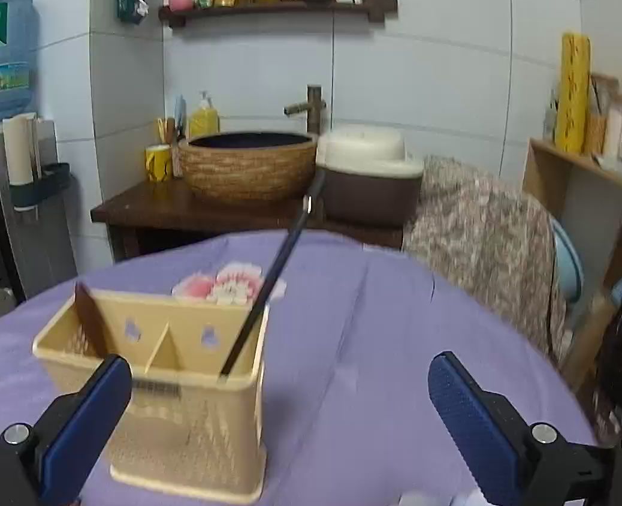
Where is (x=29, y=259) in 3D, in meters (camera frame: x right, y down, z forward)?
(-0.779, 0.021, 0.804)

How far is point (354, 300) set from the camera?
51.2 cm

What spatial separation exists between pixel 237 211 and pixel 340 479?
2.224 ft

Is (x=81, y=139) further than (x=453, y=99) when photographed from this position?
No

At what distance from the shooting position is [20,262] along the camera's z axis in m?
0.77

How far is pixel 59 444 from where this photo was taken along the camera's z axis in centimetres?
5.6

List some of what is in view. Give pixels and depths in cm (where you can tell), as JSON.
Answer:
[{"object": "handle", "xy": [90, 317], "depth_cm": 22.9}, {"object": "chopstick", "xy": [272, 278]}]

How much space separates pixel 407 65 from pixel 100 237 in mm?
1090

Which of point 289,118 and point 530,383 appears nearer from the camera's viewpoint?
point 530,383

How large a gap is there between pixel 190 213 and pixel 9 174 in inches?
19.43

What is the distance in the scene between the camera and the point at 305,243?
65.7cm

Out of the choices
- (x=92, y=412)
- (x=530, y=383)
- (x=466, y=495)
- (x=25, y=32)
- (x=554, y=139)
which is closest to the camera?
(x=92, y=412)

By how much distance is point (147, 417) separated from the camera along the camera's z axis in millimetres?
191

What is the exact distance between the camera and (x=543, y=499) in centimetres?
4.6

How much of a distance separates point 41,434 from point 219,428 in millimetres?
150

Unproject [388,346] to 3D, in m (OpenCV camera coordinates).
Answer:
(0.094, 0.112, 0.427)

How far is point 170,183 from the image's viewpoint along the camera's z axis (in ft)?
3.53

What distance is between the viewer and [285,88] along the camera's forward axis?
1.11 meters
